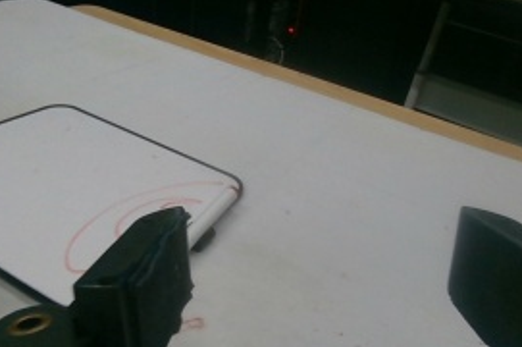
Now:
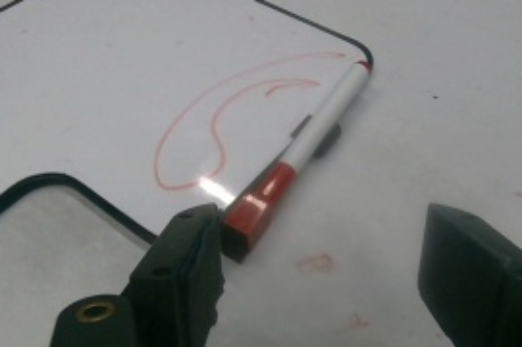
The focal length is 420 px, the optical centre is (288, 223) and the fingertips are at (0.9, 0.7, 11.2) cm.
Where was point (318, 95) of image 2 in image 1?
[200, 209]
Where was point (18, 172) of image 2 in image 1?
out of view
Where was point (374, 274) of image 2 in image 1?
[235, 331]
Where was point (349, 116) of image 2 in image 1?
[222, 223]
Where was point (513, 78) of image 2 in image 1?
[343, 201]
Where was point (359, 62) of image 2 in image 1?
[230, 187]
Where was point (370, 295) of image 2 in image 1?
[231, 345]
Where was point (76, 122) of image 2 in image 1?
[0, 224]
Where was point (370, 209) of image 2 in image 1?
[236, 286]
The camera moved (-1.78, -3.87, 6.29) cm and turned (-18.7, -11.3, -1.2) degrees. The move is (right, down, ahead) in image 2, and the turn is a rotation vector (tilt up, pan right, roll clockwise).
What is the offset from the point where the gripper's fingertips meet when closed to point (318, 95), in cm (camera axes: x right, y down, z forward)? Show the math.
Same point in image 1: (200, 209)
Lens distortion: small
Corrected for the turn = (200, 209) rotated by (18.7, 11.3, 1.2) degrees = (284, 65)
Disparity in x = 284 - 318 = -34 px
Pixels from centre = 284 - 288 = -4 px
Depth = (focal length × move right - pixels from centre × move ahead) / disparity = (420 × (-1.78) - (-4) × 6.29) / (-34) = (-747.6 - (-25.16)) / (-34) = -722.44 / (-34) = 21.2 cm
Right of the camera = (x - centre x) × depth / focal length = (318 - 288) × 21.2 / 420 = 1.5 cm
Down from the camera = (y - centre y) × depth / focal length = (95 - 223) × 21.2 / 420 = -6.5 cm
Offset = (right, down, depth) - fingertips = (1.5, -6.5, 21.2) - (0.9, 0.7, 11.2) = (0.6, -7.2, 10.0) cm
Is that point where the fingertips would close? no
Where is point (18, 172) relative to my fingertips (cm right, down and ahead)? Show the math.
Same point in image 1: out of view, so can't triangulate
Depth ≈ 18.6 cm
Right of the camera = (x - centre x) × depth / focal length = (18 - 288) × 18.6 / 420 = -12.0 cm
Down from the camera = (y - centre y) × depth / focal length = (172 - 223) × 18.6 / 420 = -2.3 cm
Offset = (right, down, depth) - fingertips = (-12.0, -2.3, 18.6) - (0.9, 0.7, 11.2) = (-12.9, -3.0, 7.4) cm
Is that point where the fingertips would close? no
